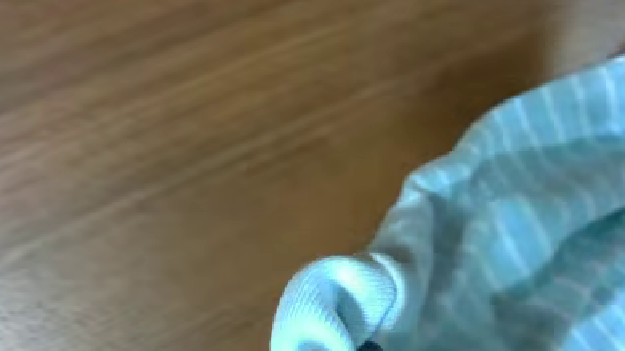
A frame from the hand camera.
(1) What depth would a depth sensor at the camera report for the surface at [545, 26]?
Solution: approximately 20.6 cm
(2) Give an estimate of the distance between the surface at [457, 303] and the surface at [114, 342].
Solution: approximately 11.5 cm
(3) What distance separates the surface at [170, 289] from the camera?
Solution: approximately 17.8 cm
